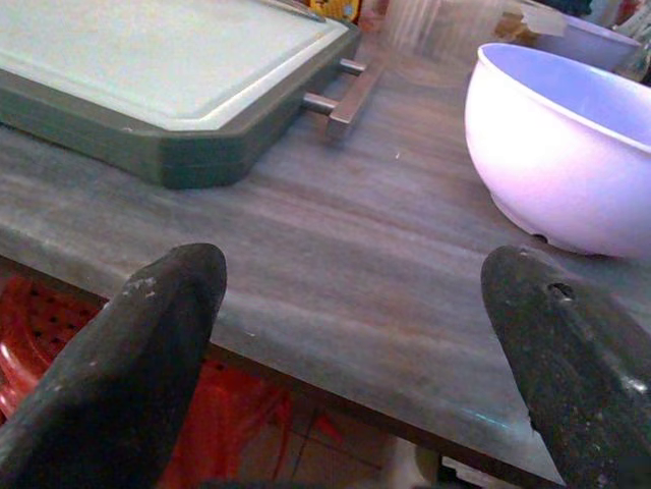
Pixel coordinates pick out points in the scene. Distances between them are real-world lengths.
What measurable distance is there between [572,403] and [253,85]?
0.193 metres

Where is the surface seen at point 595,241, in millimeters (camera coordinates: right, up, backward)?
(110, 0, -171)

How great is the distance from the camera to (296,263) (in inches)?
5.82

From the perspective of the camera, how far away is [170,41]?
22.7 centimetres

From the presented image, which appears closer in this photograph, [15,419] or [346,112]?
[15,419]

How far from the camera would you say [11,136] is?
157 millimetres

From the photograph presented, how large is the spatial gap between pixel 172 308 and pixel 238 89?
0.519ft

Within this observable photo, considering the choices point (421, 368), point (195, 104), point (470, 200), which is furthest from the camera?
point (470, 200)

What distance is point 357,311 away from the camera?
13.8 cm

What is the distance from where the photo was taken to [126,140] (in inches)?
5.87

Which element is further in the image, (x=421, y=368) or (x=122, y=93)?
(x=122, y=93)

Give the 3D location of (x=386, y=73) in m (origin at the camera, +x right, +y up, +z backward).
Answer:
(0.049, 0.149, -0.364)

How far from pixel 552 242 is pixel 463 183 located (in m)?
0.055

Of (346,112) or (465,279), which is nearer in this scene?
(465,279)

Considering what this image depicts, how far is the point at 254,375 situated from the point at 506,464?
0.251ft

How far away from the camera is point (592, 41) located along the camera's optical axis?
1.594ft

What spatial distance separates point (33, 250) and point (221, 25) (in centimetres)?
20.7

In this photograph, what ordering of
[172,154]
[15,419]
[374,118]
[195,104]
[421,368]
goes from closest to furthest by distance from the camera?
[15,419] → [421,368] → [172,154] → [195,104] → [374,118]

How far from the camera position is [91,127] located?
149mm

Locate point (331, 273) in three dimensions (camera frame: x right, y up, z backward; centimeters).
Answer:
(0.0, -1.1, -14.8)

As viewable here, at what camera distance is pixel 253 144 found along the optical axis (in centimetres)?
17.6

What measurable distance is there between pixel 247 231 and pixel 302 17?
27.3cm

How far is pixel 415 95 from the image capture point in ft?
1.095
